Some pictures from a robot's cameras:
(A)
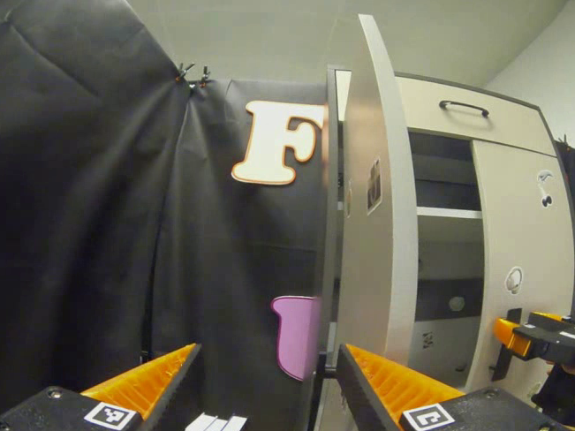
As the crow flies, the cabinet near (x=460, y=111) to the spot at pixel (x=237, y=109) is 0.56 metres.
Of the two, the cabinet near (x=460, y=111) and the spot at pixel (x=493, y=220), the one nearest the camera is the spot at pixel (x=493, y=220).
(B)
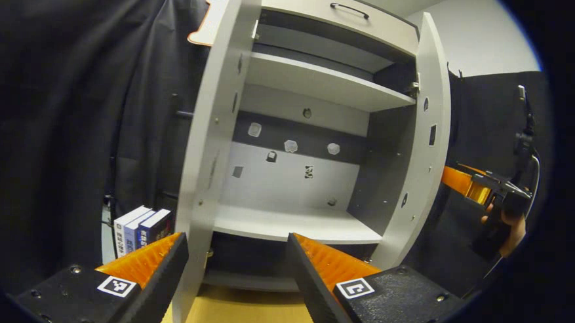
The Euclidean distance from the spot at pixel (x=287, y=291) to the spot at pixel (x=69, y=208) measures 0.67 metres.
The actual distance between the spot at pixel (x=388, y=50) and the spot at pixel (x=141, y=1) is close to 0.80 metres.
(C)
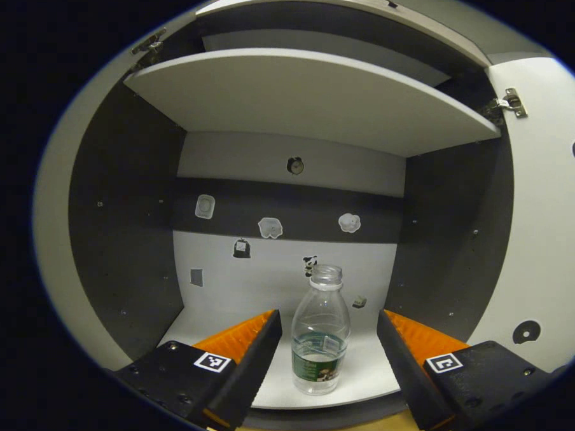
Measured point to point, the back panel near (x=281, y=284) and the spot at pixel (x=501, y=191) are 0.41 metres apart.
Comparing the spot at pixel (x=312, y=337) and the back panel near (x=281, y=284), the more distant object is the back panel near (x=281, y=284).
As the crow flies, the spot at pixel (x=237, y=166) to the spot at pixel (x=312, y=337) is 0.32 metres.
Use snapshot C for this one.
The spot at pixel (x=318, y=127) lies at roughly 0.30 metres from the camera.
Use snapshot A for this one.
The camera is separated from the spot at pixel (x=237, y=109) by 0.72 metres.
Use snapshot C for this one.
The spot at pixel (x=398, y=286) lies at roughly 0.34 metres from the camera.
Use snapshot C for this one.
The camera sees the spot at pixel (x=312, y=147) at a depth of 0.35 metres.
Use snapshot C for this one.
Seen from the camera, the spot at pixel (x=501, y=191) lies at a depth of 0.14 metres.
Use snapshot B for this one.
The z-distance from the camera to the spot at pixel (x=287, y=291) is 0.45 metres.
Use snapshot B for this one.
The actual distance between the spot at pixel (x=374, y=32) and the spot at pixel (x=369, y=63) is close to 0.18 metres.
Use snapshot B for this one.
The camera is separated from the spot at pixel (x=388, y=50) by 0.49 metres.
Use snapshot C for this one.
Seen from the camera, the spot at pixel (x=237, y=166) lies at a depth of 0.35 metres.
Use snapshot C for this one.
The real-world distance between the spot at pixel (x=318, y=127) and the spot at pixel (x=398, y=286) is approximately 0.38 metres.
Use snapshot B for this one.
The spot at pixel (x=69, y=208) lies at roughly 0.34 metres from the camera.
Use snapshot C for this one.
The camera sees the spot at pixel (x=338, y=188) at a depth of 0.36 metres.
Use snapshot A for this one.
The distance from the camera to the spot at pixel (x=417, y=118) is 0.44 metres.
